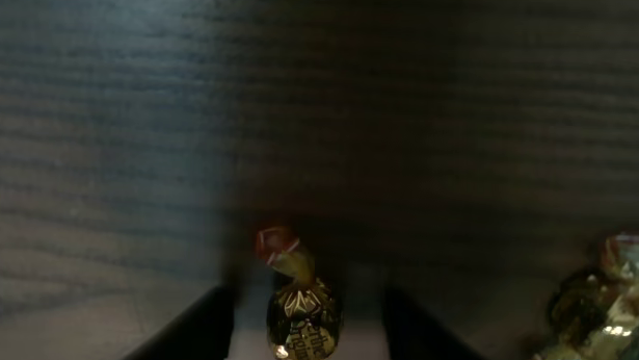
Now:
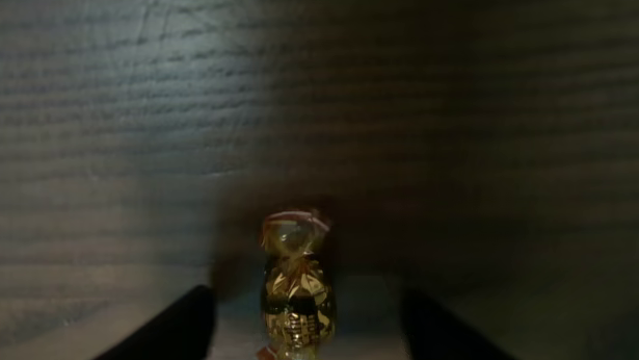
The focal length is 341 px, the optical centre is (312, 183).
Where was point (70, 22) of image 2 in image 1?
[539, 12]
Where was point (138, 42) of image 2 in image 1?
[594, 45]
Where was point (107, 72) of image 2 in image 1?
[543, 71]
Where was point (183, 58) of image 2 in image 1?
[627, 69]
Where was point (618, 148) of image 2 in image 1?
out of view
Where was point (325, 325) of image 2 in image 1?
moved
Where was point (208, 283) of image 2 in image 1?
on the gripper
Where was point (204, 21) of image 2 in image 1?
out of view
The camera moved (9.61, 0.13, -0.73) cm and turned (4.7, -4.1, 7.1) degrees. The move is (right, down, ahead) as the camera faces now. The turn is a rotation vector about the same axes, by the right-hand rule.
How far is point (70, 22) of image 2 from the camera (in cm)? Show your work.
Same point in image 1: (539, 12)
Lens distortion: small
Without the rotation = (539, 12) rotated by (-4.7, 4.1, -7.1) degrees = (544, 10)
Parallax in x = 544 - 70 = 474 px
Pixels from centre = 544 - 312 = 232 px
Depth = (focal length × move right - pixels from centre × move ahead) / parallax = (341 × 9.61 - 232 × (-0.73)) / 474 = (3277.01 - (-169.36)) / 474 = 3446.37 / 474 = 7.3 cm
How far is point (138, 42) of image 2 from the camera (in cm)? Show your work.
Same point in image 1: (594, 45)
Lens distortion: small
Without the rotation = (594, 45) rotated by (-4.7, 4.1, -7.1) degrees = (608, 33)
Parallax in x = 608 - 138 = 470 px
Pixels from centre = 608 - 312 = 296 px
Depth = (focal length × move right - pixels from centre × move ahead) / parallax = (341 × 9.61 - 296 × (-0.73)) / 470 = (3277.01 - (-216.08)) / 470 = 3493.09 / 470 = 7.4 cm
